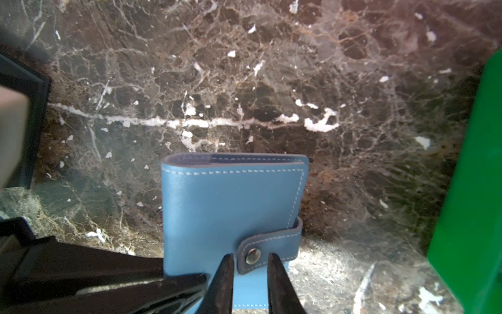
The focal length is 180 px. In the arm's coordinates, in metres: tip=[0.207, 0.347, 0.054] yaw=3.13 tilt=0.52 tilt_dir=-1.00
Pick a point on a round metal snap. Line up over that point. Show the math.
Round metal snap: at (252, 256)
Going straight down, the gripper lands at: (250, 258)
Error right in the image ≈ 0.001 m
Error up in the image ≈ 0.001 m
Image right, in the arm's axes = (cos(yaw), sin(yaw)) = (cos(3.13), sin(3.13)) = (-1.000, 0.012)
Image up, in the arm's axes = (-sin(yaw), cos(yaw)) = (-0.012, -1.000)
Move = error right * image right + error up * image up = 0.001 * (-1.000, 0.012) + 0.001 * (-0.012, -1.000) = (-0.001, -0.001) m
Target = tip + move = (0.207, 0.347) + (-0.001, -0.001) = (0.206, 0.346) m
Length of the move = sqrt((-0.001)^2 + (-0.001)^2) = 0.001 m
Already lined up (within 0.02 m)? 0.001 < 0.02, so yes
